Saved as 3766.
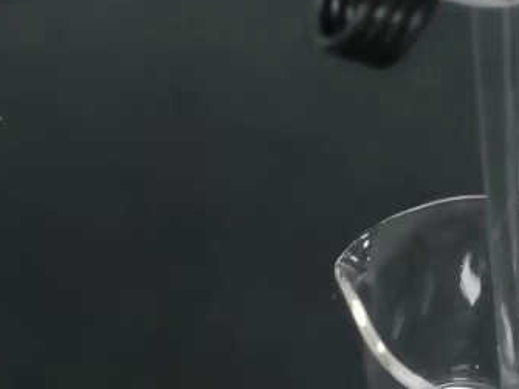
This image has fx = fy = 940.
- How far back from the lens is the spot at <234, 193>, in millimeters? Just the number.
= 404
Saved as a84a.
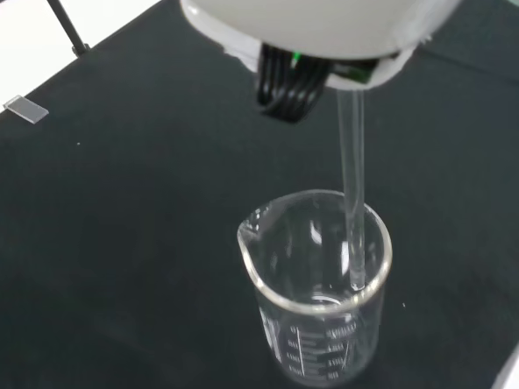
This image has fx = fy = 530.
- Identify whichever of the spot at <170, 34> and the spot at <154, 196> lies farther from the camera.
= spot at <170, 34>
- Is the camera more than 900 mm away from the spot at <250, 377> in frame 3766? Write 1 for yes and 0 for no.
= 0
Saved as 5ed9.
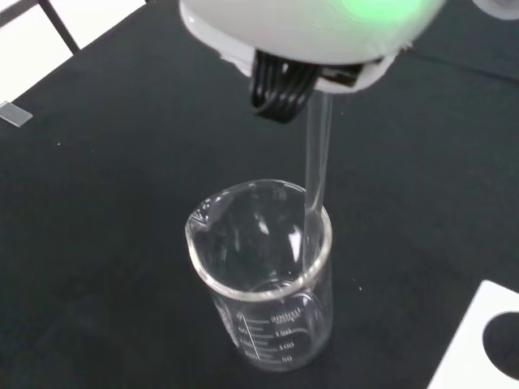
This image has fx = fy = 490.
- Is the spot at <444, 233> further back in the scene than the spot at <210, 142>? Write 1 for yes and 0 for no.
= 0
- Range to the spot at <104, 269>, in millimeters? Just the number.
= 346
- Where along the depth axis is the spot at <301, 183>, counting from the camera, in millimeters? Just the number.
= 370
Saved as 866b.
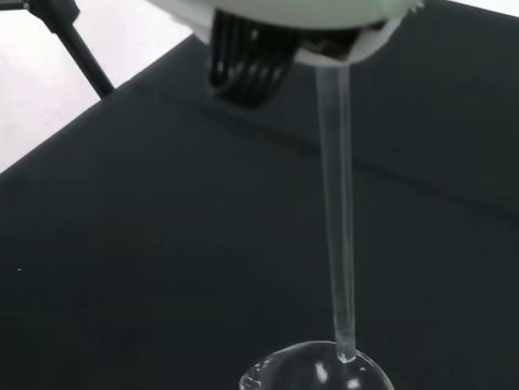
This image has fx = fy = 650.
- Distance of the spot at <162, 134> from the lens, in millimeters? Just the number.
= 610
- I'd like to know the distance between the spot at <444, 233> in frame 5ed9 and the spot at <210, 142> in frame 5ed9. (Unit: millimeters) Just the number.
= 196
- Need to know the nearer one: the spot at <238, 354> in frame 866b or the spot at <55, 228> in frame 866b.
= spot at <238, 354> in frame 866b
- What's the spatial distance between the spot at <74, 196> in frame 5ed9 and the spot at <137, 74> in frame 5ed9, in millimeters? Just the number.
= 155
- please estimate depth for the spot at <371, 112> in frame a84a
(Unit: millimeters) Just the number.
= 434
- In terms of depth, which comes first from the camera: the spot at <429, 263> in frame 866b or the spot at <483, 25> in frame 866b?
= spot at <429, 263> in frame 866b
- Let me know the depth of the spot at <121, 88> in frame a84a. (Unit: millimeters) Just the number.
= 494
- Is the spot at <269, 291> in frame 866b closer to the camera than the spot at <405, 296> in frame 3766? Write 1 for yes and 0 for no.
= 0
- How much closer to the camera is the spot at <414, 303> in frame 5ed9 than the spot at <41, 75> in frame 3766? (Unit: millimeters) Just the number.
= 172
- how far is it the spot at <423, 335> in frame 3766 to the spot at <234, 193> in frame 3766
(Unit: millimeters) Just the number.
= 139
